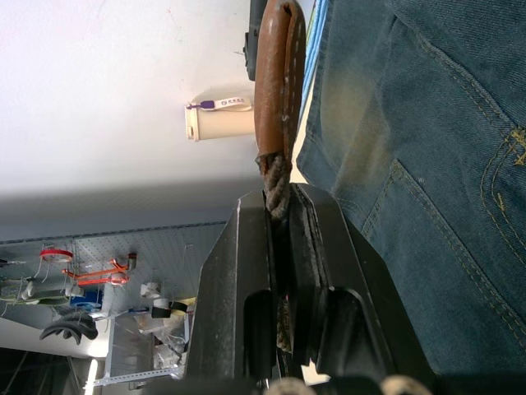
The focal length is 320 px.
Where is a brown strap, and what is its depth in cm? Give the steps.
Location: (280, 65)
Edges: (256, 81), (301, 85)
Size in the image = sqrt((301 - 256)^2 + (85 - 81)^2) = 45 px
Real size ≈ 1.0 cm
Depth = focal length * real size / size in the image = 320 * 1.0 / 45 = 7.1 cm
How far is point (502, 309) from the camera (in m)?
0.184
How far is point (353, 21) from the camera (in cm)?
32.4
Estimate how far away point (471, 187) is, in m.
0.200
